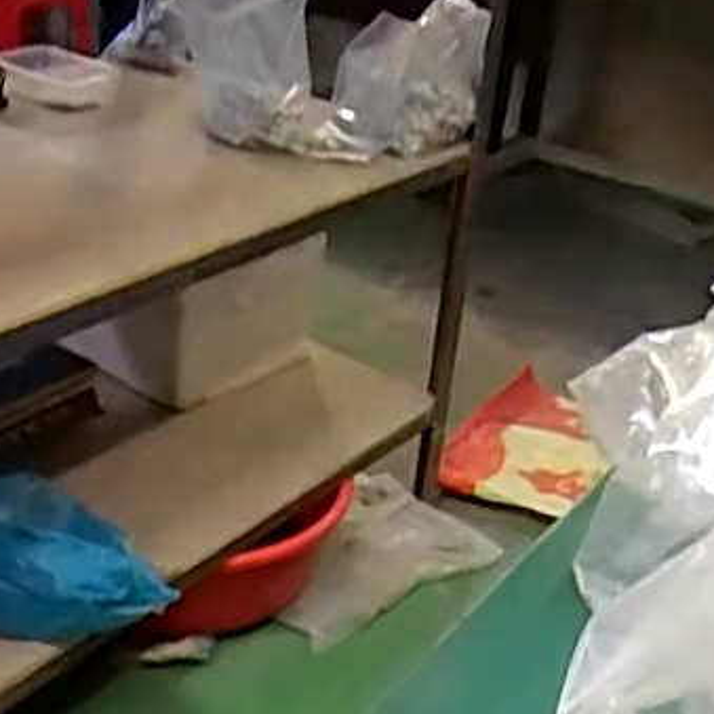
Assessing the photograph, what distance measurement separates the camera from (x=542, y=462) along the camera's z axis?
1927 millimetres

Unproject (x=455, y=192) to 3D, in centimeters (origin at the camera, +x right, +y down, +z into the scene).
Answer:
(18.5, -31.0, 235.1)

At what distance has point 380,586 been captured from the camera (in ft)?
5.352

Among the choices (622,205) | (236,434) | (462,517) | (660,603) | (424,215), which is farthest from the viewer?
(622,205)

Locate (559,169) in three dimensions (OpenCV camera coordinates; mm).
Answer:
(456, -424, 2843)

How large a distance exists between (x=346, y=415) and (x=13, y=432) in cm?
43.1

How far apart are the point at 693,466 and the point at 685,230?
2.356 metres

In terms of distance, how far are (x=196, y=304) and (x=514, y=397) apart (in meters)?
0.652

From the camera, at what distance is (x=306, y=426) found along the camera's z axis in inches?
62.51

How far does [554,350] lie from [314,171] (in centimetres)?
101.1

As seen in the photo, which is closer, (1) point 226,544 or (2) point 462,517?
(1) point 226,544

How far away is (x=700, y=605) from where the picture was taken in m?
0.348

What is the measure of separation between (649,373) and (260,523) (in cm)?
94.1

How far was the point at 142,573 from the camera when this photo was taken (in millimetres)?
1218

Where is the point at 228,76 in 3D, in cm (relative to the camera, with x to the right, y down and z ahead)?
(-17.2, -37.3, 163.6)

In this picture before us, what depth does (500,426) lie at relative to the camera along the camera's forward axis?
2.051 meters

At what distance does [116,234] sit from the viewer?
1199mm

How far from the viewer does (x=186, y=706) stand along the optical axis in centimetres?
140.7

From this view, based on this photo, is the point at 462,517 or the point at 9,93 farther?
the point at 462,517

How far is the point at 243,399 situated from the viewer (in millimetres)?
1607

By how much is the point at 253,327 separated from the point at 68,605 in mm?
571

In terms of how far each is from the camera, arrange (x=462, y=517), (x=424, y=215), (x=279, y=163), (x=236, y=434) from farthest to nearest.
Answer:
1. (x=424, y=215)
2. (x=462, y=517)
3. (x=236, y=434)
4. (x=279, y=163)
